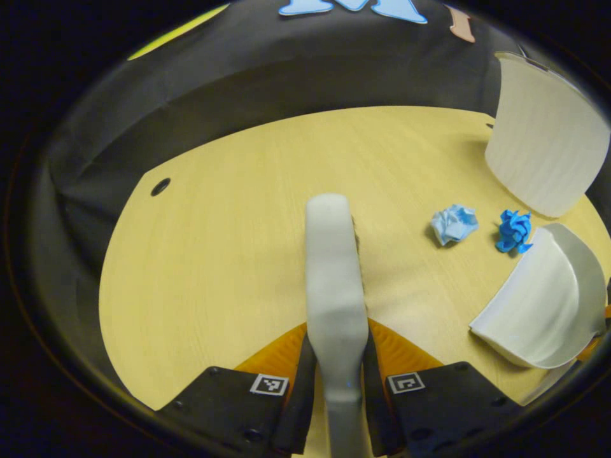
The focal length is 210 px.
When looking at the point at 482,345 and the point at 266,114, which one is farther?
the point at 266,114

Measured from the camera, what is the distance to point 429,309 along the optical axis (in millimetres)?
143

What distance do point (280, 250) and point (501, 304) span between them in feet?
0.801

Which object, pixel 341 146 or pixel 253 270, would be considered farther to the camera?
pixel 341 146

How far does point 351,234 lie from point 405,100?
0.543 metres

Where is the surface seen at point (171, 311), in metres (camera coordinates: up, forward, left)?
(-0.111, 0.192, 0.171)

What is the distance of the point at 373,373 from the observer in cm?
7.0

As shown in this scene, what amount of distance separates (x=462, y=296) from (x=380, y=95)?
0.546 m

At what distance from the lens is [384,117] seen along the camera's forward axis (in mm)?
366

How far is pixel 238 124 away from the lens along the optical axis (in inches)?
16.85

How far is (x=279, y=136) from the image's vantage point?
37.3 centimetres

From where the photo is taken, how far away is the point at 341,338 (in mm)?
102

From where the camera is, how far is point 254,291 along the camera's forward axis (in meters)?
0.191

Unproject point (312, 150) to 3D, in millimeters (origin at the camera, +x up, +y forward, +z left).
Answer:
(149, 317, -8)

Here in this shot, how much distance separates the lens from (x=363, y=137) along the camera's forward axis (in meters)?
0.321

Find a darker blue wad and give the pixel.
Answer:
[513,231]

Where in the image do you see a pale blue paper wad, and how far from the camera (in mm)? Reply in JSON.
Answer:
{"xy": [454, 224], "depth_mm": 152}

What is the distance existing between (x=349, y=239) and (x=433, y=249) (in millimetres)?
103

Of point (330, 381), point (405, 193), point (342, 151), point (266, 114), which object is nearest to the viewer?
point (330, 381)

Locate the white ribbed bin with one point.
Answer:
(543, 152)
